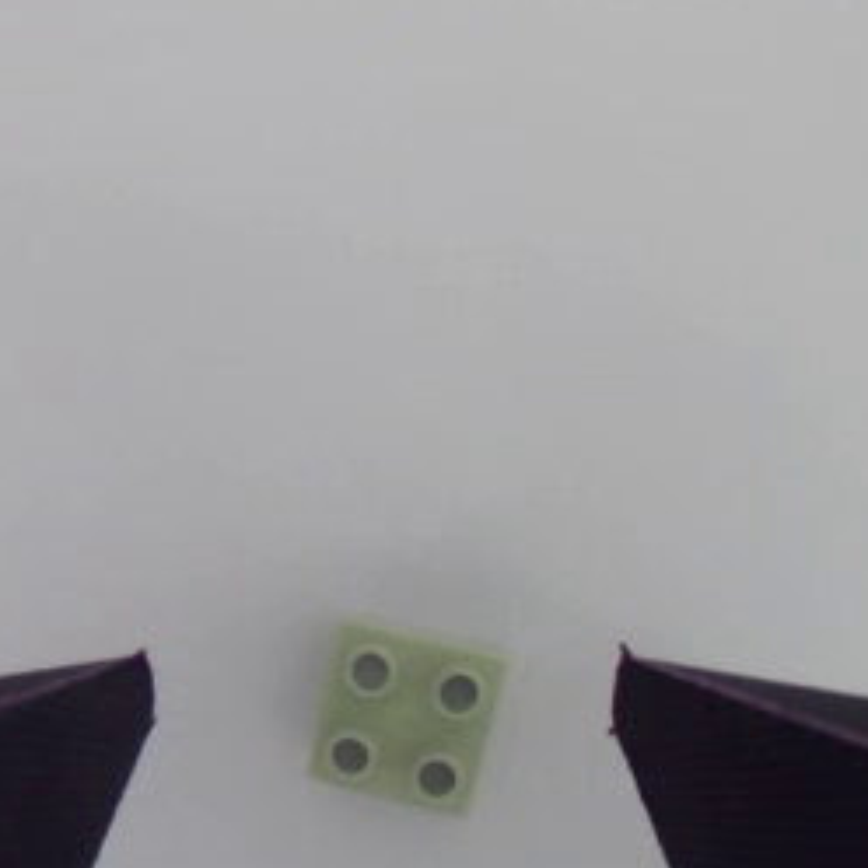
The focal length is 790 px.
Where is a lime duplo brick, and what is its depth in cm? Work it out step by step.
Position in the image: (414, 729)
Edge pixels: (323, 696), (487, 735)
Span in the image = sqrt((487 - 323)^2 + (735 - 696)^2) = 169 px
Physical span: about 3.2 cm
Depth = focal length * physical span / span in the image = 790 * 3.2 / 169 = 15.0 cm
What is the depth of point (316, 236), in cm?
17.3
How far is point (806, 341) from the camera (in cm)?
15.4
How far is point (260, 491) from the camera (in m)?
0.167
